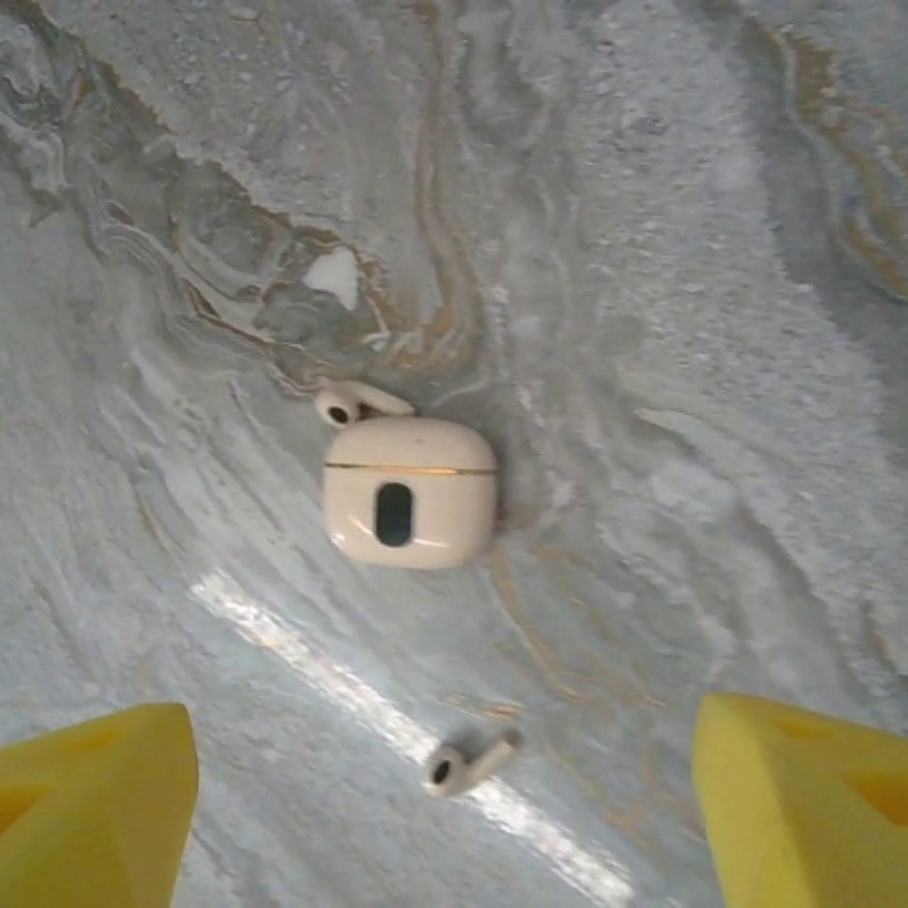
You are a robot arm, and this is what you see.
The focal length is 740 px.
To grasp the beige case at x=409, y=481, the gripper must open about 0.053 m.
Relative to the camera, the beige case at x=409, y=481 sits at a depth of 0.215 m.
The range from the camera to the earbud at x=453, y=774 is 0.219 m.
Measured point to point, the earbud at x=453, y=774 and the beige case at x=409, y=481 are 0.088 m apart.
